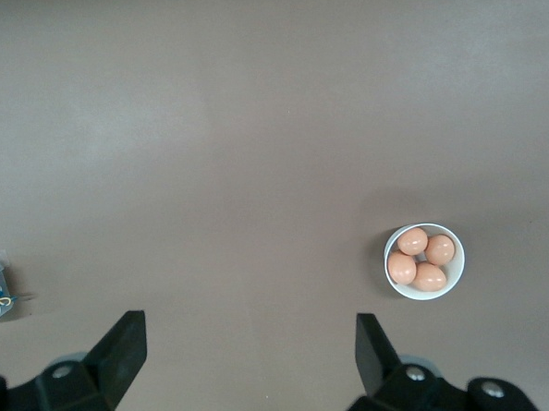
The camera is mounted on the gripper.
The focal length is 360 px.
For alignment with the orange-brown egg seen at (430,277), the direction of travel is right.
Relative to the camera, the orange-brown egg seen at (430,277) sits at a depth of 51 centimetres.
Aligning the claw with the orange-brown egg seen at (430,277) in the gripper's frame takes 23 centimetres to the right and 11 centimetres down.
